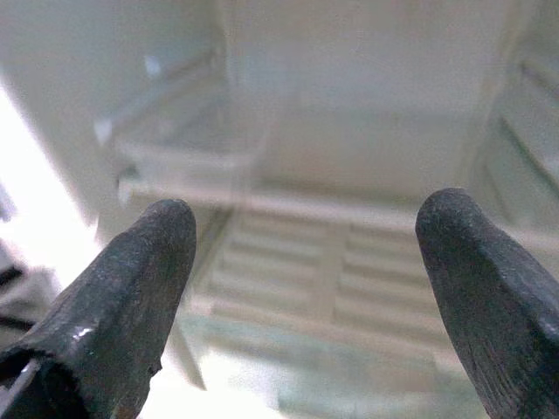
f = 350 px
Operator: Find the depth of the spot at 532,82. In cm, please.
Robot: 36.8 centimeters.
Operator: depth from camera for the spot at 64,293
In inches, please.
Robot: 2.4 inches.
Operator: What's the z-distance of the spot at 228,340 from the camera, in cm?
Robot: 44.0 centimeters.
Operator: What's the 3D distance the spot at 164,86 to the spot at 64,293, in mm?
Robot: 322 millimeters.
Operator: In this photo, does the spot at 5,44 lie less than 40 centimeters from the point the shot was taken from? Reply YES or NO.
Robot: YES.
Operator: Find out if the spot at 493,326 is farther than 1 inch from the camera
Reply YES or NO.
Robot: YES.
